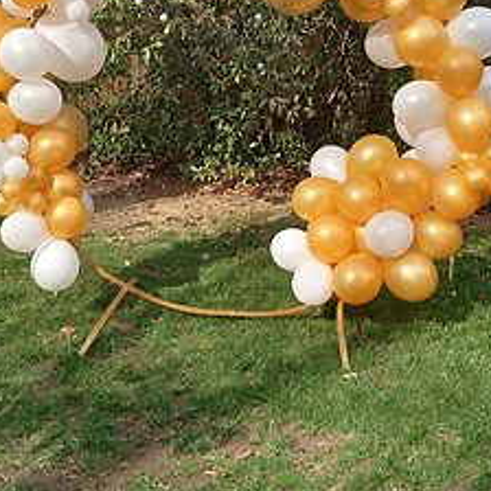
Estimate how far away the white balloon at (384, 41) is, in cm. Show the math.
Edge pixels: (380, 21), (394, 70)
Real span ≈ 24.5 cm
Span in the image = √((394 - 380)² + (70 - 21)²) = 51 px
Focal length ≈ 930 px
Depth = focal length · real span / span in the image = 930 · 24.5 / 51 = 446.8 cm
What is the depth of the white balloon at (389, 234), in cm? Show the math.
Edge pixels: (363, 234), (414, 234)
Real span ≈ 24.3 cm
Span in the image = 414 - 363 = 51 px
Depth = focal length · real span / span in the image = 930 · 24.3 / 51 = 443.1 cm
